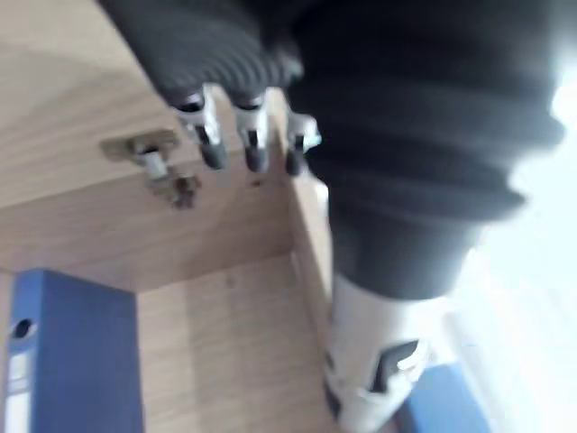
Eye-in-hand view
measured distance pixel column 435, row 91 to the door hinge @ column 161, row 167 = 20.0 centimetres
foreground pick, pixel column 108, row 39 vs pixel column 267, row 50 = pixel column 267, row 50
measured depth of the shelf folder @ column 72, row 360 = 34.3 centimetres
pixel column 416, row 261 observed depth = 9.6 centimetres
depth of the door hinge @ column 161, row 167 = 21.0 centimetres
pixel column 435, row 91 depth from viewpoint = 6.1 centimetres
